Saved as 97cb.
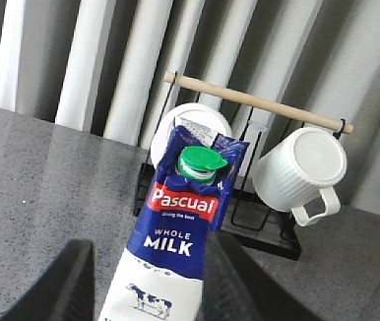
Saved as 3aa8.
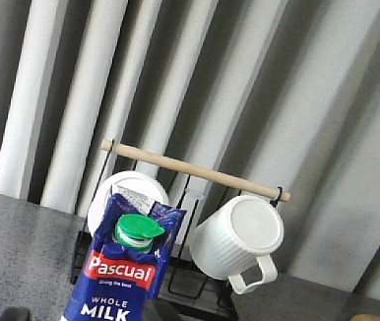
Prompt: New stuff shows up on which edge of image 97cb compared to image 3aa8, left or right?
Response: left

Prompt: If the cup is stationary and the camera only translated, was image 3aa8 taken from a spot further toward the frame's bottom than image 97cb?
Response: no

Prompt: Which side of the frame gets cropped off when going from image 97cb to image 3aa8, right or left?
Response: left

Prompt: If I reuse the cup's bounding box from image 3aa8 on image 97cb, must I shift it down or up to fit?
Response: up

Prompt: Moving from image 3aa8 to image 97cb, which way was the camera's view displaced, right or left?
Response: left

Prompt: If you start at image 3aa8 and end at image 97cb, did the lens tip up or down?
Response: down

